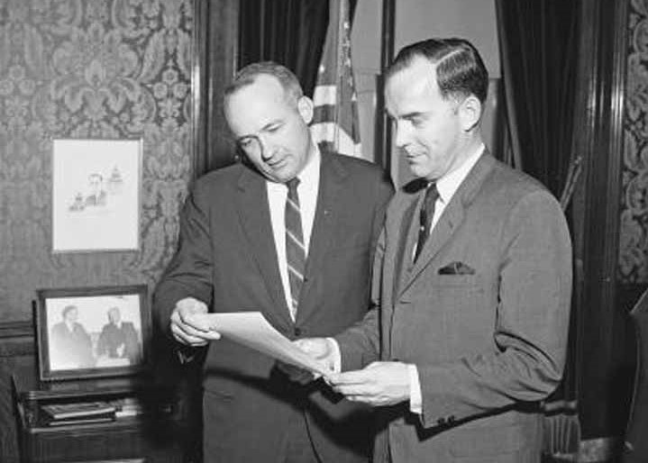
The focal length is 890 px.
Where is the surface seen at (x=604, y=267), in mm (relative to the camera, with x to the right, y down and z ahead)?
(1532, 195, 4867)

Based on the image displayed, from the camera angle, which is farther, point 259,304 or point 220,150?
point 220,150

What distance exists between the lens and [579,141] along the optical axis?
4777 millimetres

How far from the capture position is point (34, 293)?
375cm

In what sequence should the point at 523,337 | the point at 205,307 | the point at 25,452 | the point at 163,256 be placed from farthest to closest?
the point at 163,256 → the point at 25,452 → the point at 205,307 → the point at 523,337

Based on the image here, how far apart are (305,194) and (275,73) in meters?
0.38

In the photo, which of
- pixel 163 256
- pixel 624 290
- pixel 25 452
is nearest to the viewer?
pixel 25 452

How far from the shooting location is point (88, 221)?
3.79m

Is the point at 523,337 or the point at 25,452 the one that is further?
the point at 25,452

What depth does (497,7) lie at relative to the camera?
452cm

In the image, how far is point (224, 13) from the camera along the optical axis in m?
3.91

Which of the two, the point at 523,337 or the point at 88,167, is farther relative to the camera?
the point at 88,167

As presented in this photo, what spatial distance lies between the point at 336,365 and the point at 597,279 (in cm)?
299

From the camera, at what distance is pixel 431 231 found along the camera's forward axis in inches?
81.7

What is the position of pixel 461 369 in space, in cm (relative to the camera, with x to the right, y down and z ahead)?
(29, 30, 190)

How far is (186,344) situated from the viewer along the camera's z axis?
247 centimetres

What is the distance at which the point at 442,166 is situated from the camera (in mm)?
2049

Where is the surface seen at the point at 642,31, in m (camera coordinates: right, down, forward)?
(1.73, -1.09, 4.84)

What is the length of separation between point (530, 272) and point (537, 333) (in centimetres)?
13

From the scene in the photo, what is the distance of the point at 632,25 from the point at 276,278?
313 centimetres

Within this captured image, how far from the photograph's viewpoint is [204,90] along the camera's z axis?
392cm

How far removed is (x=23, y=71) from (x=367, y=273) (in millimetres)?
1826

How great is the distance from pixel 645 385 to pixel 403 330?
3.72ft
